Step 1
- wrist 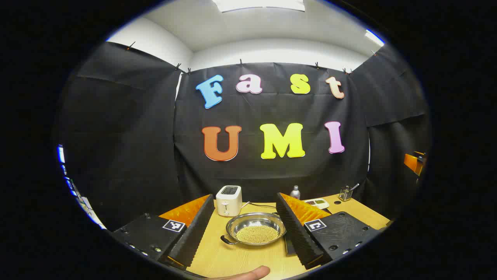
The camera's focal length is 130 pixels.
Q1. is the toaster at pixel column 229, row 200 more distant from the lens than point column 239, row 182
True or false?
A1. False

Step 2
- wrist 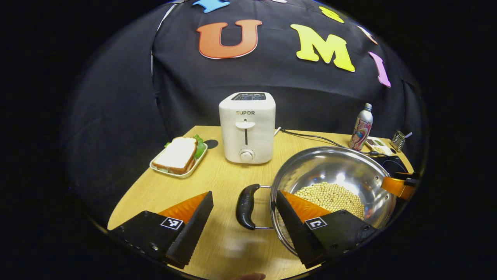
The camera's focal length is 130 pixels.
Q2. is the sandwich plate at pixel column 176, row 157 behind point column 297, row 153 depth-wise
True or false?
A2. True

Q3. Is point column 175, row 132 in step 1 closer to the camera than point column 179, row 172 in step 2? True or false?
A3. False

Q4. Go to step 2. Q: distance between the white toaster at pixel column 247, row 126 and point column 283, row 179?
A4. 11.6cm

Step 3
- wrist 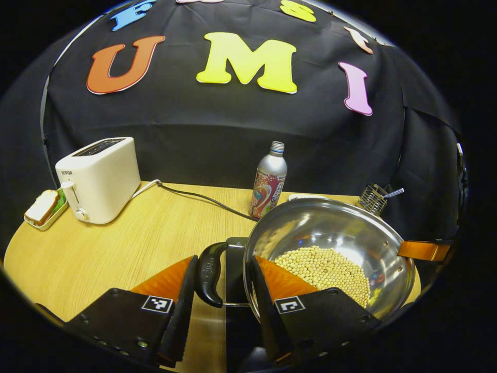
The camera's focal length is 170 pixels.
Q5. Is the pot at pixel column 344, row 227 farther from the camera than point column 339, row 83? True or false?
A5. False

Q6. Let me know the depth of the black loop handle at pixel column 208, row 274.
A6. 11.4cm

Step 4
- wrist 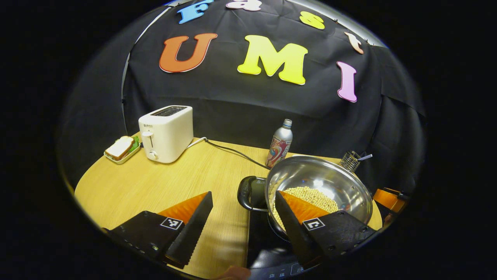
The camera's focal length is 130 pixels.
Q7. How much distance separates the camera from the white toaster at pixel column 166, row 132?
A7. 28.0cm

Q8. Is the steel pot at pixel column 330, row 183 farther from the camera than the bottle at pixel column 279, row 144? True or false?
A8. False

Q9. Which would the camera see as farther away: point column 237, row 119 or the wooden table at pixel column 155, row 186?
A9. Point column 237, row 119

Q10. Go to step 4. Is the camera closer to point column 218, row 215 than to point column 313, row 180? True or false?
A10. True

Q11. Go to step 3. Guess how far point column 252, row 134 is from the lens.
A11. 51.6cm

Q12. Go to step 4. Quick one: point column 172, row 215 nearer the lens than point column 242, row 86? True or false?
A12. True

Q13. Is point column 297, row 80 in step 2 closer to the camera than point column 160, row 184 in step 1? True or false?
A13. True

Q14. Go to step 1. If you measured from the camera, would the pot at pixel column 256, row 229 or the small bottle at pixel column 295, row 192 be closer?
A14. The pot

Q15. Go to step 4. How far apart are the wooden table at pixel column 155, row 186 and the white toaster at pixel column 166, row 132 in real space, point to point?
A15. 16.6cm

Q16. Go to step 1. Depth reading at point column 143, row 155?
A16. 62.6cm

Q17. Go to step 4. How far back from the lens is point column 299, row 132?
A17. 60.8cm

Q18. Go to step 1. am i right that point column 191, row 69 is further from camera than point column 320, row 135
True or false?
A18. True

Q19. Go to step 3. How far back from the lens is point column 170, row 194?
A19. 38.1cm

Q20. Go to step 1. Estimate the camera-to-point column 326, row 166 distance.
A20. 80.8cm

